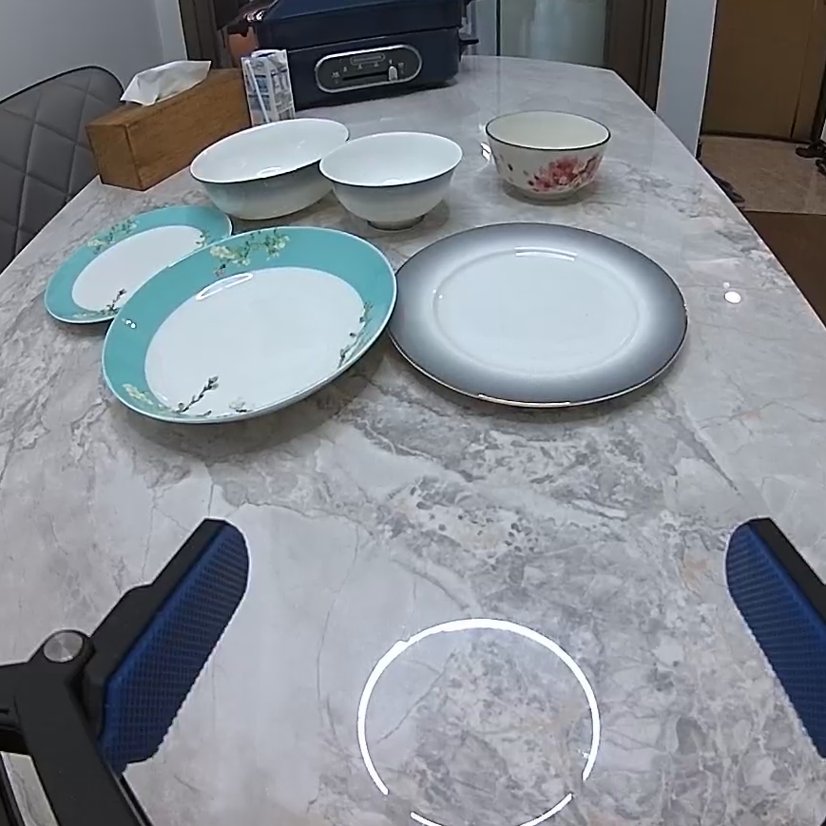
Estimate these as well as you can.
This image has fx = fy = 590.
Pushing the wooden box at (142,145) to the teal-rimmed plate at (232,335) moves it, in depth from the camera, closer
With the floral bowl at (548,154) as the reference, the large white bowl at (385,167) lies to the left in the picture.
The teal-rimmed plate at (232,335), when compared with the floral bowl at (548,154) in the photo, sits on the left.
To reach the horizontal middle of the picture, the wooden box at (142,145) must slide right.
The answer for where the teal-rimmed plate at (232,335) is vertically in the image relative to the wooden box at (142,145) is down.
